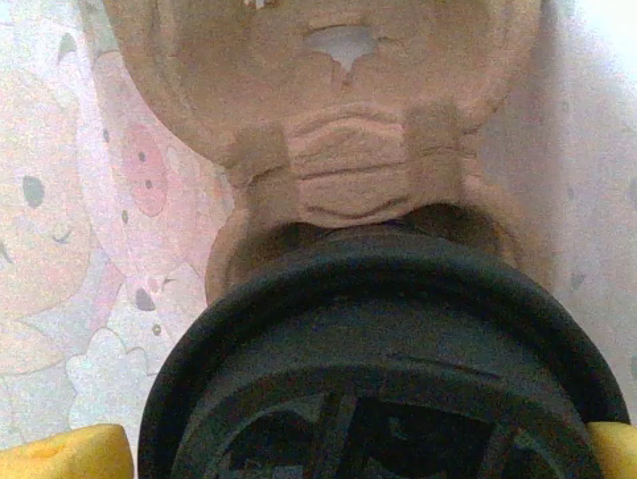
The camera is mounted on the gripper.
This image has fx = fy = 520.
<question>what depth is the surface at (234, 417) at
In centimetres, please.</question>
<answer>7.5</answer>
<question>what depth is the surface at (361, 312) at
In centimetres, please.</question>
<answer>8.4</answer>
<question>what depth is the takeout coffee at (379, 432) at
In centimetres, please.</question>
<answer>7.4</answer>
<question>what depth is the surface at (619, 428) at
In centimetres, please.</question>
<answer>8.2</answer>
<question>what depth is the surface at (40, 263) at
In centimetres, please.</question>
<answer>18.5</answer>
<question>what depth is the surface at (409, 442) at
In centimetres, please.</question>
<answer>7.5</answer>
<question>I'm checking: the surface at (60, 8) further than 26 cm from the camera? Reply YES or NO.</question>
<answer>NO.</answer>
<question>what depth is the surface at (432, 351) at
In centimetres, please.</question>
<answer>7.4</answer>
